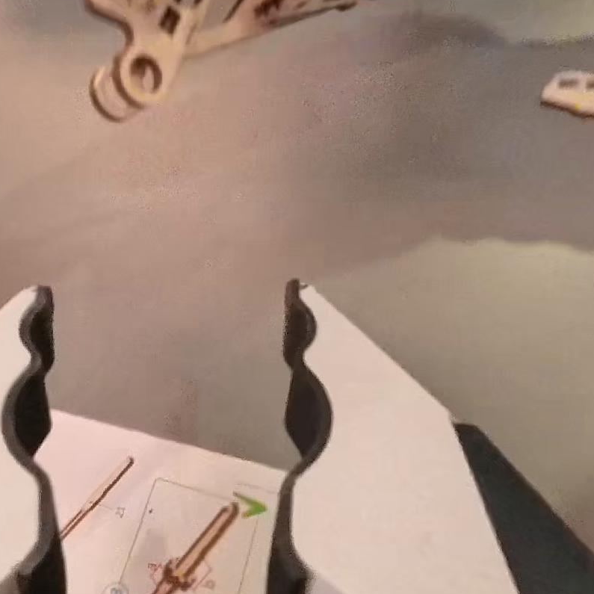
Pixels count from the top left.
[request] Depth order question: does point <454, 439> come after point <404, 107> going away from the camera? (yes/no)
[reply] no
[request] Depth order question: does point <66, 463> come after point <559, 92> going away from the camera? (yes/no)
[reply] no
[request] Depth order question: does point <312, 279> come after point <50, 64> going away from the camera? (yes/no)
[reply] no
